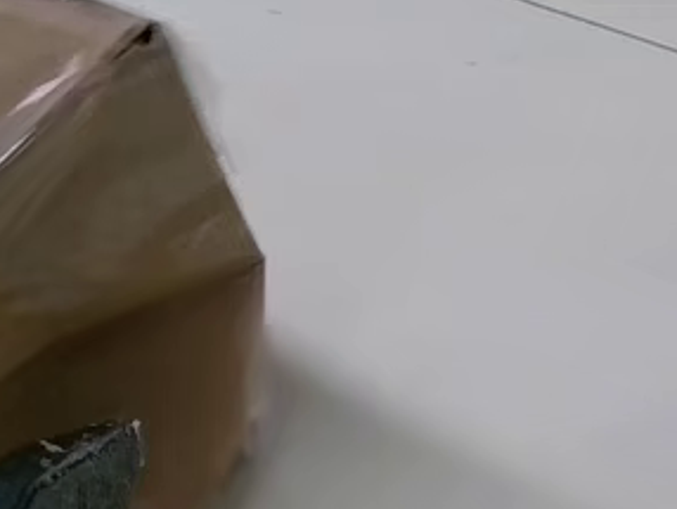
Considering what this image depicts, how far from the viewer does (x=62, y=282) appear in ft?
0.366

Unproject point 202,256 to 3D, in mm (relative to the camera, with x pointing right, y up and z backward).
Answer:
(-18, 0, -126)

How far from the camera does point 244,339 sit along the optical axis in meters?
0.144

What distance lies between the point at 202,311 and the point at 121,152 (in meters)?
0.033

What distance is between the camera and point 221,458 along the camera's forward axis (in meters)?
0.146

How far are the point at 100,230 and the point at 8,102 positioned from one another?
0.017m

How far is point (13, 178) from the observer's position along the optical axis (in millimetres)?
95

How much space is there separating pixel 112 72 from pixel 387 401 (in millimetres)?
109

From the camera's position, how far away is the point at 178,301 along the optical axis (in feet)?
0.414

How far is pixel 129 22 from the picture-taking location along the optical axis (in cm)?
10.4

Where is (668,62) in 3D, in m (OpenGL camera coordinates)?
(0.102, 0.059, -0.290)

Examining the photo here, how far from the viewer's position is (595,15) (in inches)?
12.23

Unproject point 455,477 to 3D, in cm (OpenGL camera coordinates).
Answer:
(2.3, -4.3, -17.7)

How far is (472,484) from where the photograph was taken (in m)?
0.175

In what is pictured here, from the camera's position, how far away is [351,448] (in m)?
0.184

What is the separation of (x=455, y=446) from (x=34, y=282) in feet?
0.328

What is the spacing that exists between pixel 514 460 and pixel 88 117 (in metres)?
0.113
